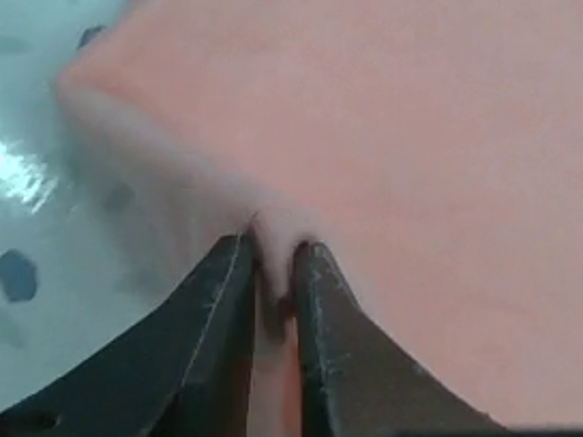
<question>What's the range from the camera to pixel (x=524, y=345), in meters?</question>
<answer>About 0.292 m</answer>
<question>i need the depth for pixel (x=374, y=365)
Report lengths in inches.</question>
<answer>About 3.6 in</answer>
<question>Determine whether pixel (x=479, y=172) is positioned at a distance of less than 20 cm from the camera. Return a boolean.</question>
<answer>False</answer>
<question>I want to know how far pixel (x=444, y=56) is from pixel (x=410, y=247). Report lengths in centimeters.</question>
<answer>About 7.2 cm</answer>
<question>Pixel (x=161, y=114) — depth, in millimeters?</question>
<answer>About 267 mm</answer>
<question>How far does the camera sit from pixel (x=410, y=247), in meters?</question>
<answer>About 0.286 m</answer>
